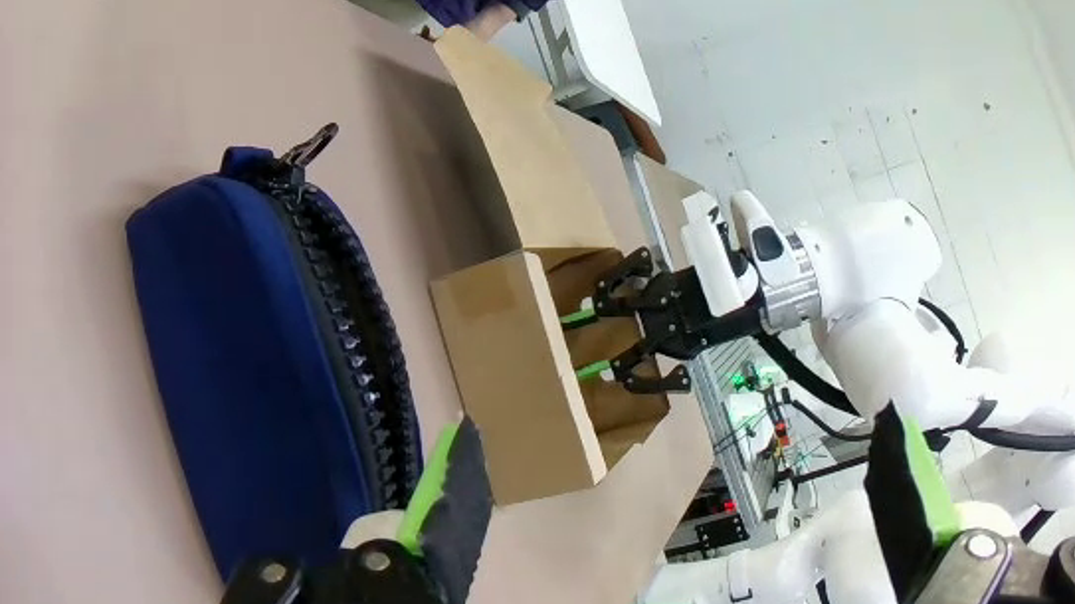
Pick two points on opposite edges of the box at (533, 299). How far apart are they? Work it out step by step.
True size ≈ 36.6 cm
Edge pixels: (450, 33), (591, 485)
Apparent size = sqrt((591 - 450)^2 + (485 - 33)^2) = 473 px
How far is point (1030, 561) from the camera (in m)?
0.086
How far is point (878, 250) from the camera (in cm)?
60.6
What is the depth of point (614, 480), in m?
0.749
